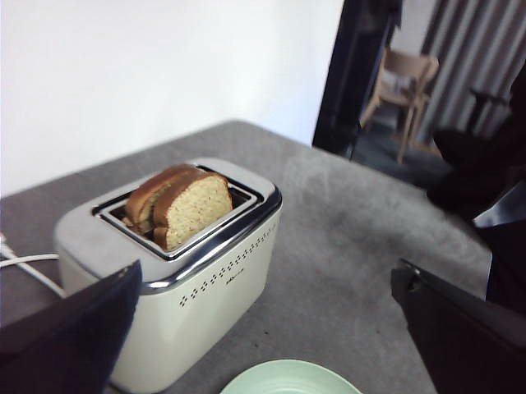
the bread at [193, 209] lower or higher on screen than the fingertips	higher
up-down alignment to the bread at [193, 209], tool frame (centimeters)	7.9 down
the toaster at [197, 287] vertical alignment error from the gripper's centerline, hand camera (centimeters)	14.0 down
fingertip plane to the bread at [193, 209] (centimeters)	25.2
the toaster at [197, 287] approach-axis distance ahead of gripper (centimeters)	19.7
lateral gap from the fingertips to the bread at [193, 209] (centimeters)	8.0 to the left
